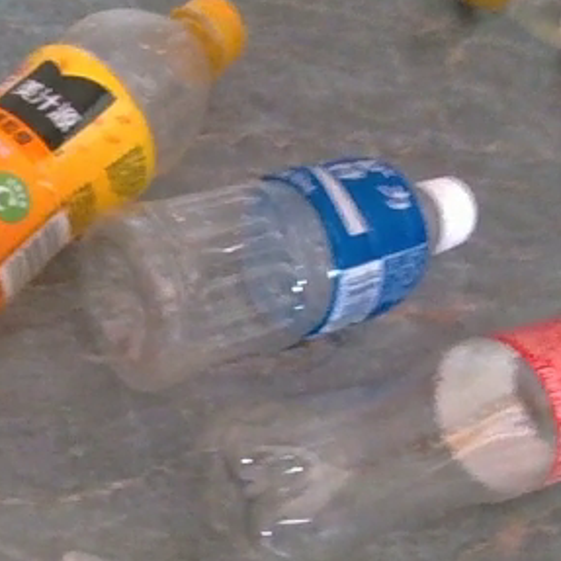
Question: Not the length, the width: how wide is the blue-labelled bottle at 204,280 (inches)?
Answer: Something like 2.3 inches.

